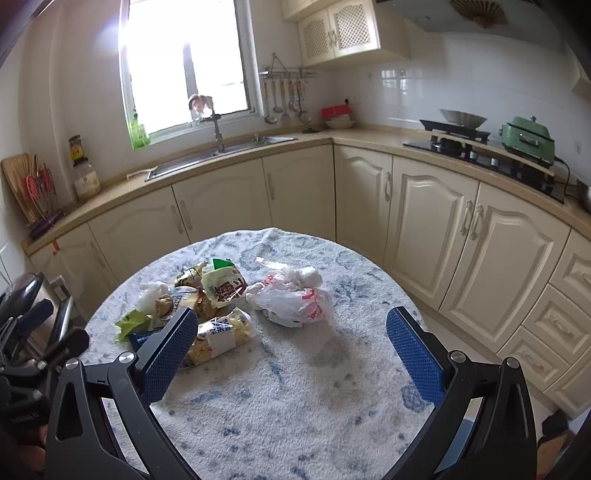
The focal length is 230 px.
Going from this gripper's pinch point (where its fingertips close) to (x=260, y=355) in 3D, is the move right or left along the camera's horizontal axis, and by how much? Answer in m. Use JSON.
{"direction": "left", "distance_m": 0.035}

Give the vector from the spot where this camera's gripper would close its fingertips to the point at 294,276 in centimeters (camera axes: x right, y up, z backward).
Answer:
(0.5, -0.3, -13.6)

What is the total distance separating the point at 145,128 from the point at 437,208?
1.636 metres

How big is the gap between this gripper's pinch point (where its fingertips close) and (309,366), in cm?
13.8

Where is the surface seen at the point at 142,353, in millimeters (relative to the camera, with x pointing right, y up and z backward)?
(-58, -44, -68)

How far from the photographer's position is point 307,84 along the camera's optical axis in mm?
1400

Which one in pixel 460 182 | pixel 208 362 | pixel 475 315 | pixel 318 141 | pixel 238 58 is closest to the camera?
pixel 208 362

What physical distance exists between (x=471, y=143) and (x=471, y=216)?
278 millimetres

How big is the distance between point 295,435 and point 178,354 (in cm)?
15.8

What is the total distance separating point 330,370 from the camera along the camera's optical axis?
215 millimetres

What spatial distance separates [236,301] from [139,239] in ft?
2.534

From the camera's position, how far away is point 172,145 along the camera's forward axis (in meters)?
1.162

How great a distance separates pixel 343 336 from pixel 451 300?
2.853 ft

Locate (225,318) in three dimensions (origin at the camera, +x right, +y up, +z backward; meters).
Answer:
(-0.077, -0.089, -0.252)

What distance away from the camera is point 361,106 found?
140.9 cm

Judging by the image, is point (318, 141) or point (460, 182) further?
point (318, 141)

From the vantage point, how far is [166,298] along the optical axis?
0.942 feet

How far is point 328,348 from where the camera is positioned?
240mm

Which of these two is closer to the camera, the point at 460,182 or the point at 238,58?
the point at 460,182

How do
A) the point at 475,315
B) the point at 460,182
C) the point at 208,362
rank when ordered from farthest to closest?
1. the point at 475,315
2. the point at 460,182
3. the point at 208,362

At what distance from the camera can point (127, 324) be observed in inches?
9.94

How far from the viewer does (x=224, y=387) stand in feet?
0.675

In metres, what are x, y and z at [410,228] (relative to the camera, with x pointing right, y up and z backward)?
(0.530, 0.064, -0.906)

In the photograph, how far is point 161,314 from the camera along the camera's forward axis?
0.274 metres

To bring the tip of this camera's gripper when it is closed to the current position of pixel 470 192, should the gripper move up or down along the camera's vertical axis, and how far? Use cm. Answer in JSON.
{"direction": "up", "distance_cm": 21.1}

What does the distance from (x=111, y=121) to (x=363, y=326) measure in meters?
1.513

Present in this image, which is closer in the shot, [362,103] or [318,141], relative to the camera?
[318,141]
